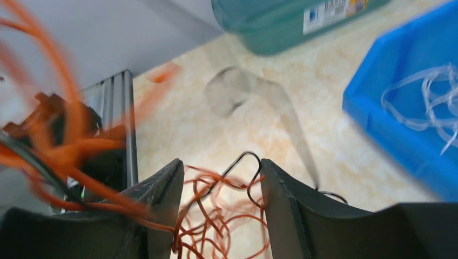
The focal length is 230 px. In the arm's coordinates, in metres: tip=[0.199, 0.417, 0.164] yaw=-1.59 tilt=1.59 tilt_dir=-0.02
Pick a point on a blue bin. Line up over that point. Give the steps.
Blue bin: at (417, 48)
Spot straight below the gripper: (263, 237)
Gap right in the image: about 0.200 m
Gap up in the image: about 0.153 m
Image right, in the arm's axes = (cos(yaw), sin(yaw)) = (cos(-1.59), sin(-1.59)) = (-0.019, -1.000)
Image up, in the arm's axes = (-sin(yaw), cos(yaw)) = (1.000, -0.019)
Move = gap right * image right + gap up * image up = 0.200 * (-0.019, -1.000) + 0.153 * (1.000, -0.019) = (0.149, -0.203) m
Goal = tip + move = (0.199, 0.417) + (0.149, -0.203) = (0.348, 0.214) m
Length of the move = sqrt(0.149^2 + (-0.203)^2) = 0.252 m
Lined up before the move (within 0.02 m)? 0.252 >= 0.02, so no
